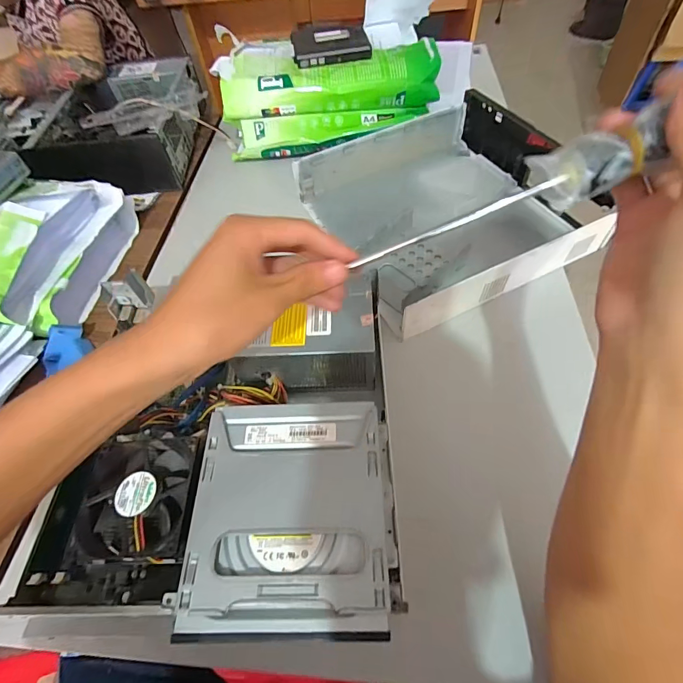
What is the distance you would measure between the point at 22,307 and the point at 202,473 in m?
0.364

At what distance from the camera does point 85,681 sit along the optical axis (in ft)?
1.434

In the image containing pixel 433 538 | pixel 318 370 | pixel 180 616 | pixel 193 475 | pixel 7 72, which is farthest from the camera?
pixel 7 72

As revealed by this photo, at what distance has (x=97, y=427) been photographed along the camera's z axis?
7.79 inches

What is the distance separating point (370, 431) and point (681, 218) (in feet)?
0.777

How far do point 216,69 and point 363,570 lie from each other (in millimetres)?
790

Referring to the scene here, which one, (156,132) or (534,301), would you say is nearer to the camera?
(534,301)

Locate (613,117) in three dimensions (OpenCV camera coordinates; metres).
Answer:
(0.147, -0.121, 0.202)

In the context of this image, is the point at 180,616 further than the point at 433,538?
No

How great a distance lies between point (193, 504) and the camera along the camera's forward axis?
0.960 ft

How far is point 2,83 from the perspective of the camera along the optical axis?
0.754 m

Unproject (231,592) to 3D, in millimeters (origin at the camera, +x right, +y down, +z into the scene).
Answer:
(-76, 174, 259)

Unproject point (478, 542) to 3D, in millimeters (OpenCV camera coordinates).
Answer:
(124, 183, 340)

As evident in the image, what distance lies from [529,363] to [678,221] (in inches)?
11.26

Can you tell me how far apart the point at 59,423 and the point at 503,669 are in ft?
1.168

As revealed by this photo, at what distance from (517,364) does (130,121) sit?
0.742 m

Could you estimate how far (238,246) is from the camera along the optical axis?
0.707ft

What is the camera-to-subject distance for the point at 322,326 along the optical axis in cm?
38.5

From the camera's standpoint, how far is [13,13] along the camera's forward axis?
1.028m

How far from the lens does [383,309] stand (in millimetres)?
491

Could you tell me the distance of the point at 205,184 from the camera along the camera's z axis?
0.714 metres

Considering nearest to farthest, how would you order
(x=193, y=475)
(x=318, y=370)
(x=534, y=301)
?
(x=193, y=475) < (x=318, y=370) < (x=534, y=301)

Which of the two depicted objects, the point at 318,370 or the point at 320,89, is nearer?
the point at 318,370
